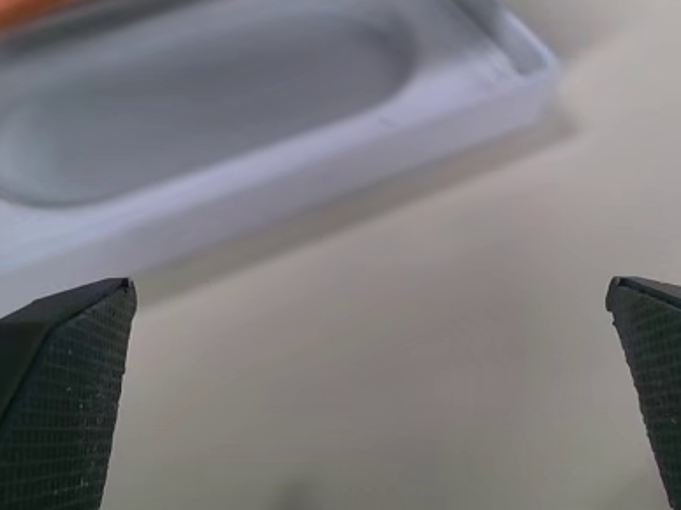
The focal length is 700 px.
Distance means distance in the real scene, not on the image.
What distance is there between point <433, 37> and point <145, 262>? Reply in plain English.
Estimated: 4.9 in.
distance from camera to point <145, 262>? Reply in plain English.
It's about 6.9 in away.
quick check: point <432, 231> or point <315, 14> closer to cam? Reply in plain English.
Point <432, 231> is closest.
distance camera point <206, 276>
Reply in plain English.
Looks like 6.8 in.
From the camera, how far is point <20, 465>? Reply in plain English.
I'd estimate 2.5 in.
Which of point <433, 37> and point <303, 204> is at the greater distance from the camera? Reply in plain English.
It would be point <433, 37>.
